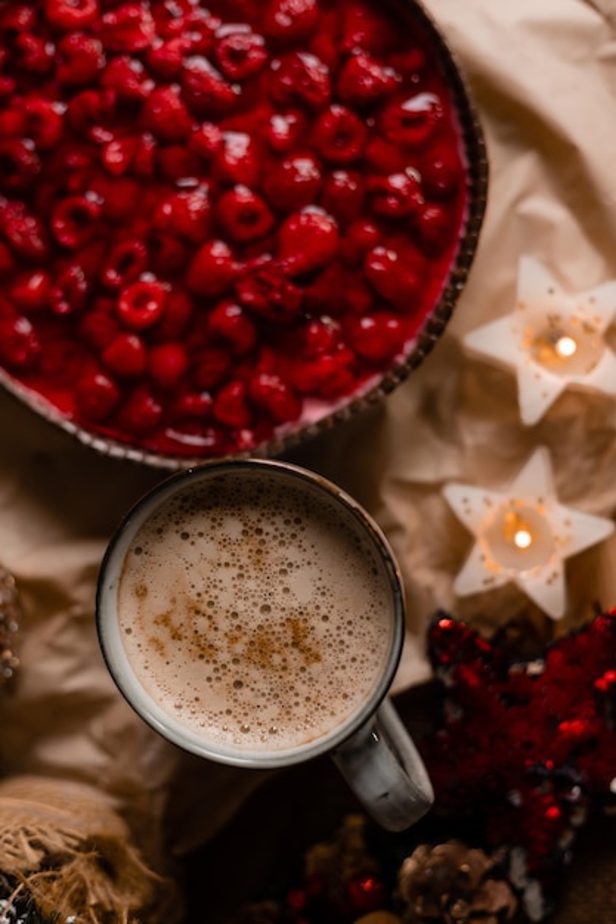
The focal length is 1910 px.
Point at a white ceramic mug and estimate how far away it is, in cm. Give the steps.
Position in the image: (265, 628)
Edges: (149, 492), (421, 814)
Apparent size = √((421 - 149)² + (814 - 492)²) = 422 px
True size ≈ 11.9 cm
Depth = focal length × true size / apparent size = 1910 × 11.9 / 422 = 53.9 cm
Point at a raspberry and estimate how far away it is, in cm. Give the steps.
Position in the image: (308, 241)
Edges: (288, 272), (325, 213)
Apparent size = √((325 - 288)² + (272 - 213)²) = 70 px
True size ≈ 2.1 cm
Depth = focal length × true size / apparent size = 1910 × 2.1 / 70 = 57.3 cm
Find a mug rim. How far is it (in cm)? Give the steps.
Position in the image: (138, 688)
Edges: (120, 520), (365, 723)
Apparent size = √((365 - 120)² + (723 - 520)²) = 318 px
True size ≈ 8.9 cm
Depth = focal length × true size / apparent size = 1910 × 8.9 / 318 = 53.5 cm
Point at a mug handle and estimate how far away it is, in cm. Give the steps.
Position in the image: (386, 771)
Edges: (368, 722), (408, 827)
Apparent size = √((408 - 368)² + (827 - 722)²) = 112 px
True size ≈ 3.0 cm
Depth = focal length × true size / apparent size = 1910 × 3.0 / 112 = 51.2 cm
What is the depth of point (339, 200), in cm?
57.8
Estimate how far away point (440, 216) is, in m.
0.578
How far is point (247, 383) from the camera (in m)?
0.582
